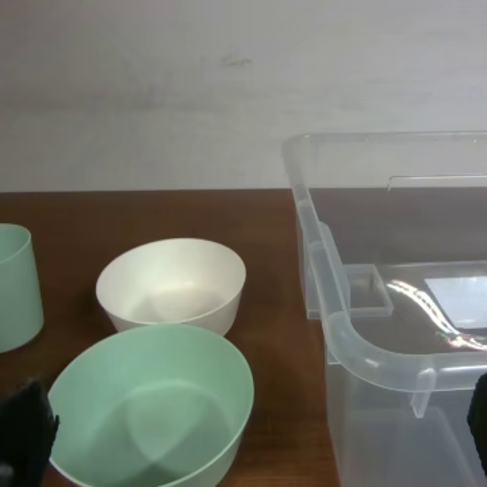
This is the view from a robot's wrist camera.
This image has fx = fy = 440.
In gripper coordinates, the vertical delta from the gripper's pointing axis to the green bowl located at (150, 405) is 15.8 centimetres down.
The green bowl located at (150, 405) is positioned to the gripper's left.
